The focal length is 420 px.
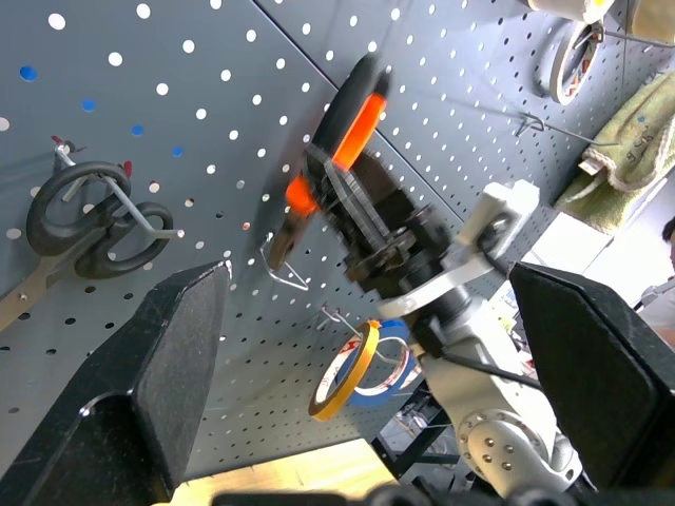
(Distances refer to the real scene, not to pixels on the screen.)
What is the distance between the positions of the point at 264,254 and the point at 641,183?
26.52 inches

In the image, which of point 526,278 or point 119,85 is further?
point 119,85

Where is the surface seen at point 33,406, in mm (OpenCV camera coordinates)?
(-196, 99, 266)

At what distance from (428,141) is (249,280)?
0.207 metres

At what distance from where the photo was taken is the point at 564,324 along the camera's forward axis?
3.29 inches

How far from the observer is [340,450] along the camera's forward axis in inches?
25.83

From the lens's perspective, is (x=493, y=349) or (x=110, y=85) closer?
(x=110, y=85)

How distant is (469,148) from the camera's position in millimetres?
446

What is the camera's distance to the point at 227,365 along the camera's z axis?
1.255 ft

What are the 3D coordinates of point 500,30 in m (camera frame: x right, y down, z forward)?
(0.144, -0.198, 0.362)

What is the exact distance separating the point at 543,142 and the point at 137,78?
0.546 metres

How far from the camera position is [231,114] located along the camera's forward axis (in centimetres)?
23.7

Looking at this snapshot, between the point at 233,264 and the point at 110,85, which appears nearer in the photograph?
the point at 110,85

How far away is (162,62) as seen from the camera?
0.197 m

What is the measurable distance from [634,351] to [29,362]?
29.7cm

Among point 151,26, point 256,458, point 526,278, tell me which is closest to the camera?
point 526,278

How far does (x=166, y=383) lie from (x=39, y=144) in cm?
17.0

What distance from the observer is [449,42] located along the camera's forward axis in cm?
32.7

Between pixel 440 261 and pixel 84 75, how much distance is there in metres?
0.201

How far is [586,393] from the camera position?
76 millimetres

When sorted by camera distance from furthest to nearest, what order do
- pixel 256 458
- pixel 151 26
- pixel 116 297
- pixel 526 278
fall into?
pixel 256 458 > pixel 116 297 > pixel 151 26 > pixel 526 278

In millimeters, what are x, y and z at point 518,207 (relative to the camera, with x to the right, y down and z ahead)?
(96, -25, 219)

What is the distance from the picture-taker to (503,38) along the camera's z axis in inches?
14.75
